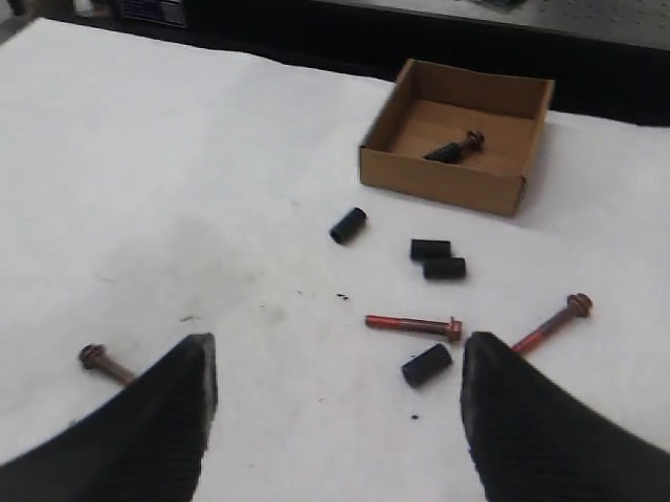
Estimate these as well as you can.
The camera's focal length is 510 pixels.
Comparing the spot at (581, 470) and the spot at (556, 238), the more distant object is the spot at (556, 238).
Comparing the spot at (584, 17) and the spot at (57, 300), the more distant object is the spot at (584, 17).
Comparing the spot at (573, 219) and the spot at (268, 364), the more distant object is the spot at (573, 219).
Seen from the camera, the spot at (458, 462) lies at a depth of 34.2 centimetres.
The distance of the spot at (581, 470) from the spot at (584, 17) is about 61.9 centimetres.
